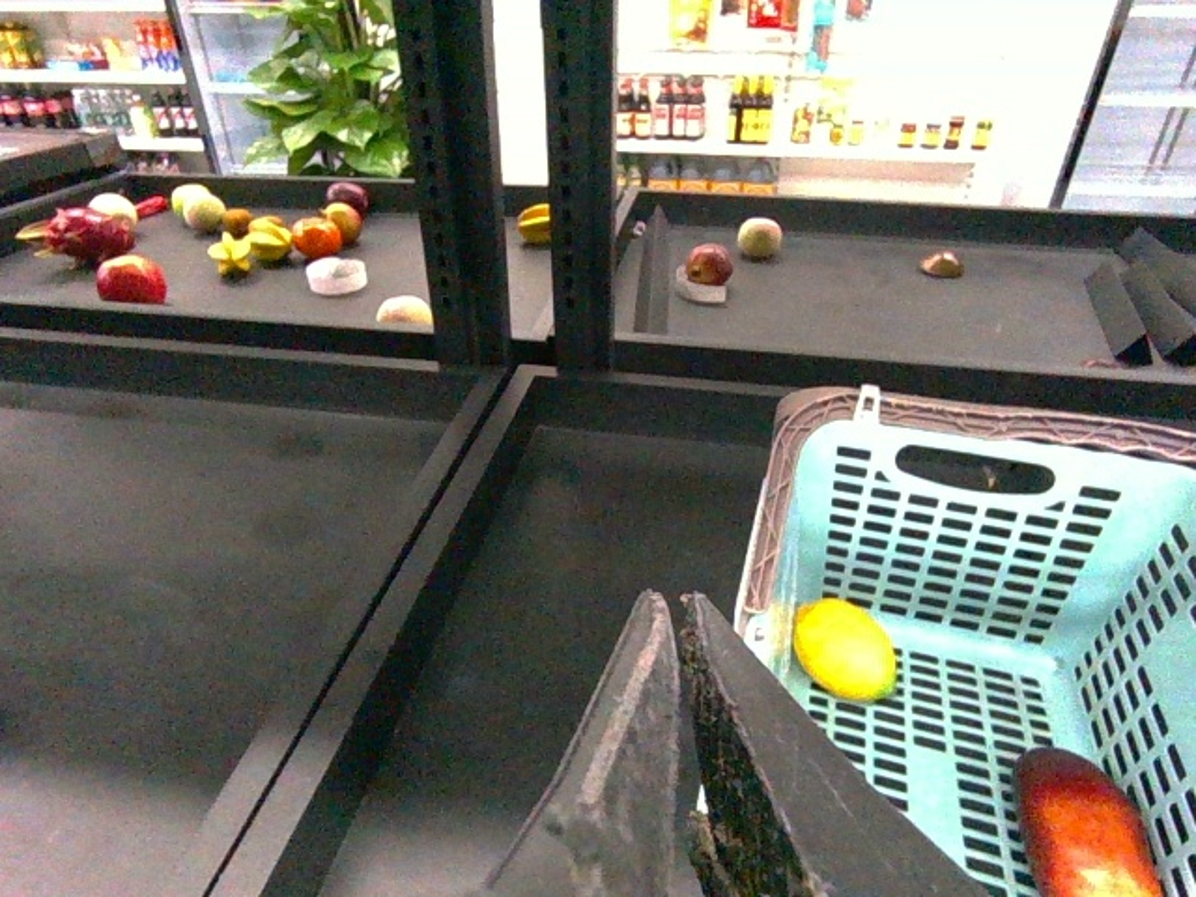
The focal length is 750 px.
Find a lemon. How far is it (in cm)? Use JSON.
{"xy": [845, 649], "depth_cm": 53.3}
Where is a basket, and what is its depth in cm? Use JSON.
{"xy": [1015, 542], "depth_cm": 54.0}
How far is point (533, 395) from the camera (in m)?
0.88
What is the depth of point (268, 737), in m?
0.47
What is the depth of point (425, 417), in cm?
90.8
